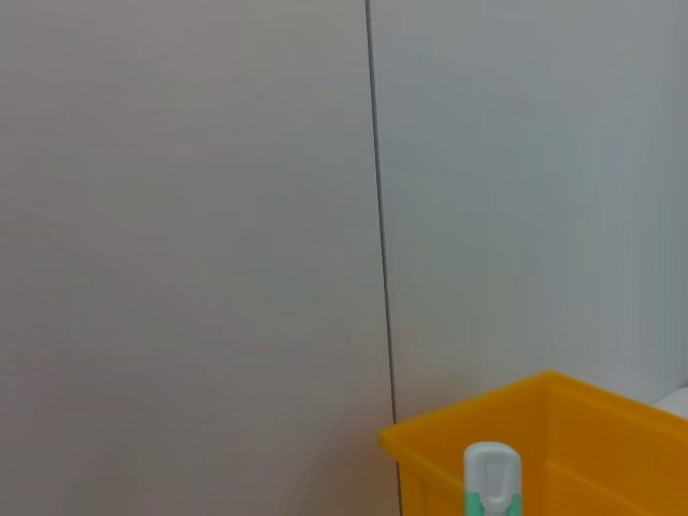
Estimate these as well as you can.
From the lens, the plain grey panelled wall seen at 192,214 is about 337 mm away.
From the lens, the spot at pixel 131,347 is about 328 mm away.
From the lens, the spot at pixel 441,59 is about 421 mm away.
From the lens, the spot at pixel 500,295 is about 488 mm away.
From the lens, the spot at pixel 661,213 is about 607 mm away.
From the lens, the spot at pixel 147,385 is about 335 mm away.
